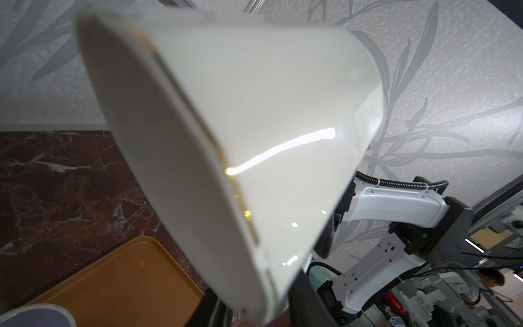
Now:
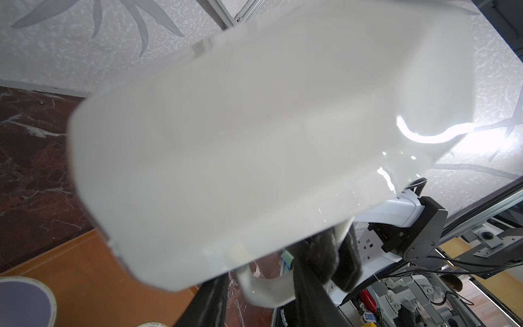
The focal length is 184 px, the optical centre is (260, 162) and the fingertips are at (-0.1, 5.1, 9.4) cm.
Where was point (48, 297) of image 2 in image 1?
[69, 321]
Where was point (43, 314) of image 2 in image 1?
out of view
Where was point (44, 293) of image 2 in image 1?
[66, 318]
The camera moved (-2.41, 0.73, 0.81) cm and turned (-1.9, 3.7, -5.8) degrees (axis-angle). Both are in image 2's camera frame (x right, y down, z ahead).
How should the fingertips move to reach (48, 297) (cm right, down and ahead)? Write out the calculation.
In image 1: (69, 321)
Lens distortion: small
With the camera's turn undone = (69, 321) rotated by (1.9, -3.7, 5.8) degrees = (32, 301)
Disparity in x = 32 - 48 = -16 px
Pixels from centre = 32 - 260 = -228 px
Depth = (focal length * move right - pixels from centre * move ahead) / disparity = (184 * (-2.41) - (-228) * 0.81) / (-16) = (-443.44 - (-184.68)) / (-16) = -258.76 / (-16) = 16.2 cm
Right of the camera: about -18.8 cm
Down from the camera: about 11.2 cm
From the fingertips = (right, down, depth) - fingertips = (-18.8, 11.2, 16.2) - (-0.1, 5.1, 9.4) = (-18.7, 6.1, 6.8) cm
Would the fingertips close on that exact spot? no
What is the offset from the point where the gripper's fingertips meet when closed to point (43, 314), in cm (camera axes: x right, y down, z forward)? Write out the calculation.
In image 1: out of view, so can't triangulate
Estimated depth: about 16.0 cm
Right of the camera: about -19.0 cm
Down from the camera: about 12.4 cm
From the fingertips = (right, down, depth) - fingertips = (-19.0, 12.4, 16.0) - (-0.1, 5.1, 9.4) = (-18.9, 7.3, 6.6) cm
Would the fingertips close on that exact spot? no
